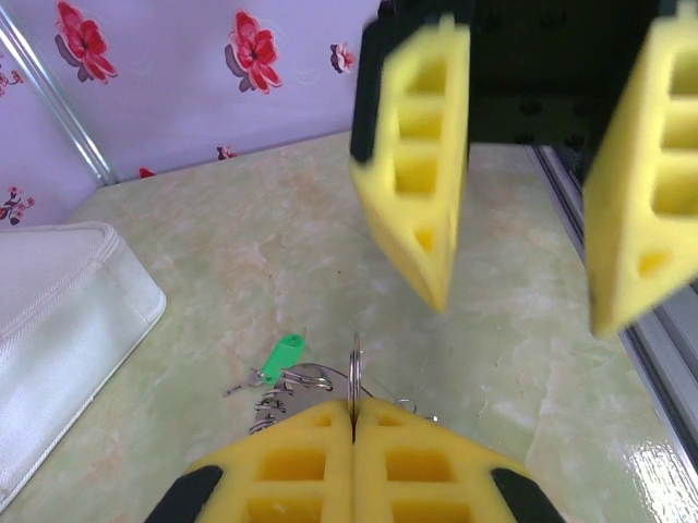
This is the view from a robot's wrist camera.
Tell me if the point at (640, 404) is nearer to the camera than 5 in. no
The point at (552, 299) is how far from the camera in inches? 12.0
Can you measure the point at (640, 404) to the green-headed key at (285, 355) in inches? 9.0
The green-headed key at (285, 355) vs the point at (45, 124), which is nearer the lens? green-headed key at (285, 355)
Which is closest to the camera between the point at (229, 353) and the point at (217, 428)? point at (217, 428)
Please tell me whether the point at (587, 491) or the point at (321, 248) is farther from the camera. point at (321, 248)
How much is the distance from the point at (45, 124) to the point at (321, 248) in inches? 23.5
